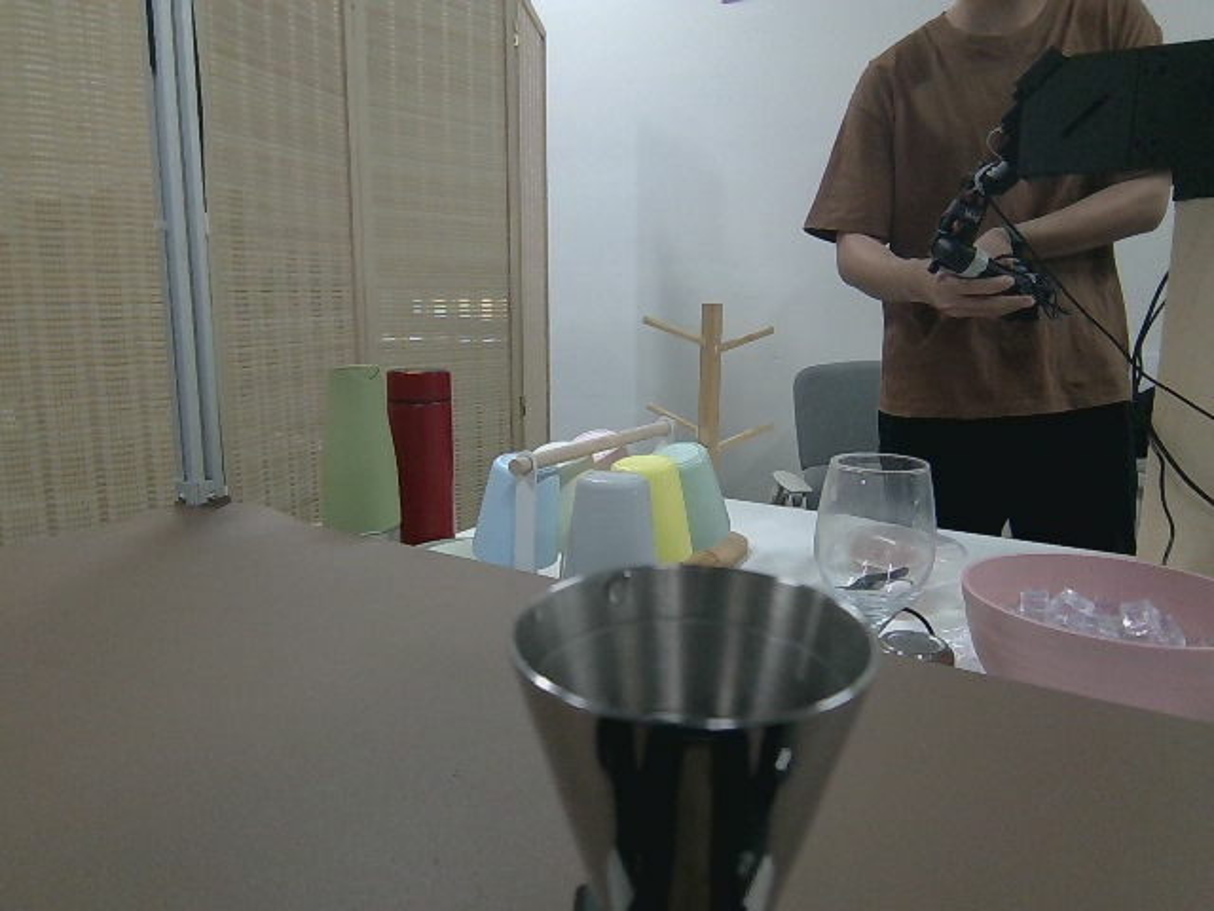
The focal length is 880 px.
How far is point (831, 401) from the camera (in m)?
2.114
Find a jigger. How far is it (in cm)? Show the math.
Position in the image: (664, 786)
Endpoints: (539, 738), (845, 738)
Size in the image = 845 - 539 = 306 px
Physical size ≈ 6.9 cm
Distance from the camera = focal length · physical size / size in the image = 880 · 6.9 / 306 = 19.8 cm
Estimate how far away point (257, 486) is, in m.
1.425
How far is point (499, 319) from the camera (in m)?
1.928
